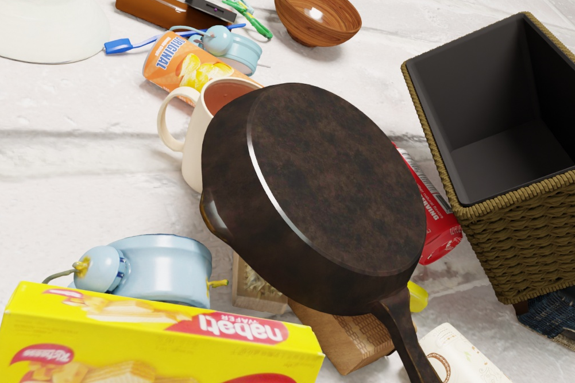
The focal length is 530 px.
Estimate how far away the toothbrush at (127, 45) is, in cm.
65.8
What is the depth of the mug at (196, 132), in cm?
52.5
